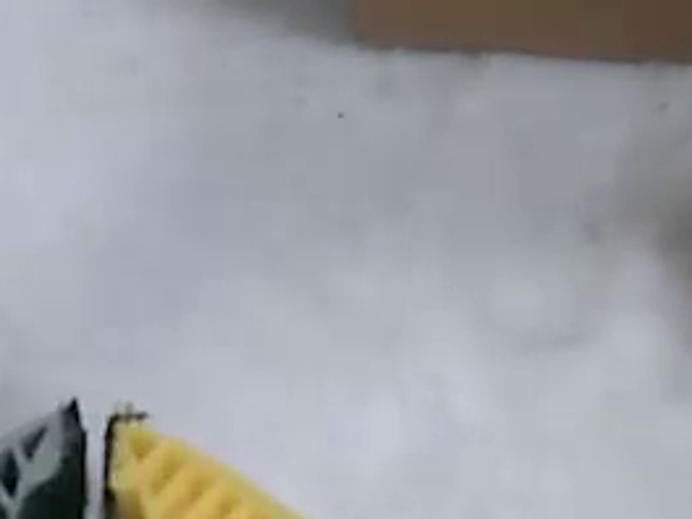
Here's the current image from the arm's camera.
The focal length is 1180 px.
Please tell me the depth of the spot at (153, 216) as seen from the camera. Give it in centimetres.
17.2 centimeters
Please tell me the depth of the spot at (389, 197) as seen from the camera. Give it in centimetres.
17.1 centimeters
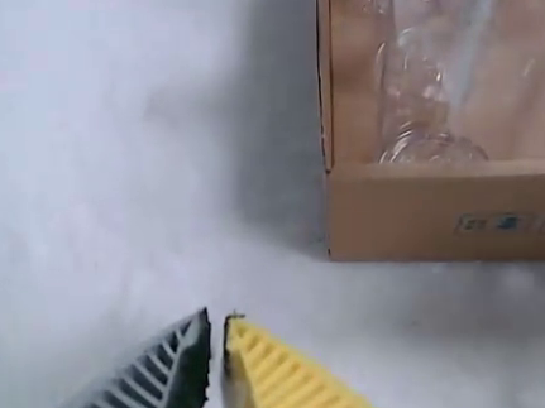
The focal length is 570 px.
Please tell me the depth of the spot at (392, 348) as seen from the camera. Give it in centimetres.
16.4 centimeters
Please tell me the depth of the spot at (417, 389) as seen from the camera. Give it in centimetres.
15.8 centimeters
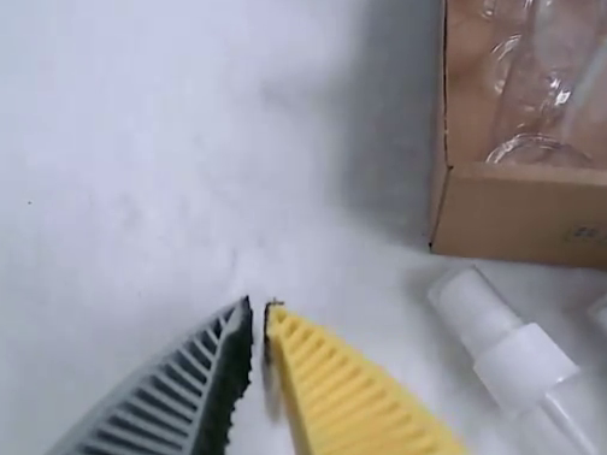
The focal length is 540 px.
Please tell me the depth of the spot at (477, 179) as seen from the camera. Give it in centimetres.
13.0 centimeters
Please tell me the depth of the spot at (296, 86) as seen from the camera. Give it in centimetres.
21.0 centimeters
